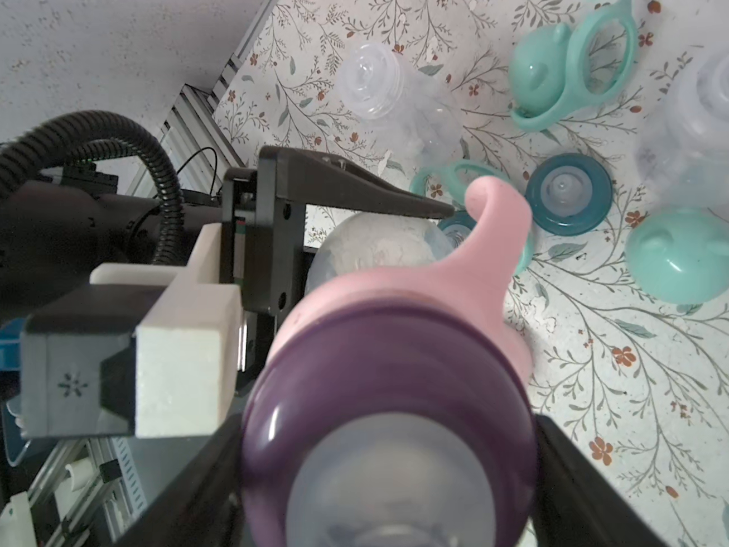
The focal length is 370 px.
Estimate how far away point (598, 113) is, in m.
0.330
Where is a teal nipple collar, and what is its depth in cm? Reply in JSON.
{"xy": [567, 195], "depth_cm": 30.8}
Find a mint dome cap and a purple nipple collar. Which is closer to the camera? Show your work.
Mint dome cap: at (684, 259), depth ≈ 24.9 cm
Purple nipple collar: at (380, 379), depth ≈ 7.3 cm
Depths: 7.3 < 24.9
Closer: purple nipple collar
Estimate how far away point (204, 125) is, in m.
0.607
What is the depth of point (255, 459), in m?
0.077
